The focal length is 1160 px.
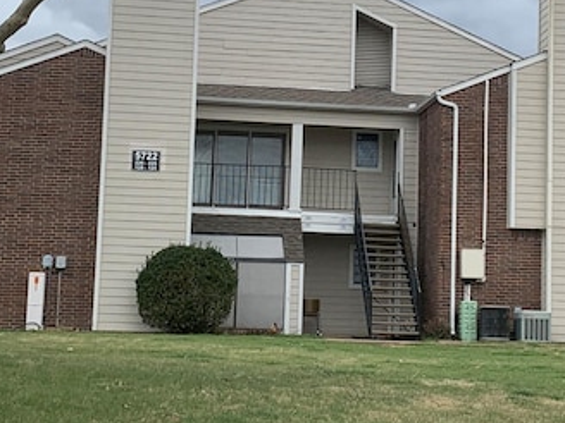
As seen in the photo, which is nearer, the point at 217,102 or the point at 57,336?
the point at 57,336

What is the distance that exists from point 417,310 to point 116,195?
21.2ft

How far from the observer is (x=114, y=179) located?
22969 millimetres

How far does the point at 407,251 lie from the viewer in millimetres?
24415

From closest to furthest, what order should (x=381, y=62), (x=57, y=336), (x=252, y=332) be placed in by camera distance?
1. (x=57, y=336)
2. (x=252, y=332)
3. (x=381, y=62)

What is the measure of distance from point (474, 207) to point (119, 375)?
40.2 ft

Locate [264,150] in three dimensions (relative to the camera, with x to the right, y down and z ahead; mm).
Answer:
(-402, -1365, 25968)

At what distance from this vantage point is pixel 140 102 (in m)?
23.1

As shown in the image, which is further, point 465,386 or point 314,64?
point 314,64

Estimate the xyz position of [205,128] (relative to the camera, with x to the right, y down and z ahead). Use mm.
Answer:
(-1680, -1838, 25631)

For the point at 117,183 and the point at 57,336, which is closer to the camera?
the point at 57,336

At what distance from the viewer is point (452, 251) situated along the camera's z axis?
902 inches

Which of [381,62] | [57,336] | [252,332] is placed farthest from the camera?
[381,62]

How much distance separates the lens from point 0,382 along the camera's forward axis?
11.2 meters

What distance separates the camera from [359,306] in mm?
26137

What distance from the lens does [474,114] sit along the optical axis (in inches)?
911

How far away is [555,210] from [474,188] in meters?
1.68

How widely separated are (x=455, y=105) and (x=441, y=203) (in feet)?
6.56

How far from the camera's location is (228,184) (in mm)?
25564

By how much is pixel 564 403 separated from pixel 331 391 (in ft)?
7.72

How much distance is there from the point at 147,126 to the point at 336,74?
5.03m

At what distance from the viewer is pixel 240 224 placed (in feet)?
79.8

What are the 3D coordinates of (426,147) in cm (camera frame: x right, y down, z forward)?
(305, -137, 2449)
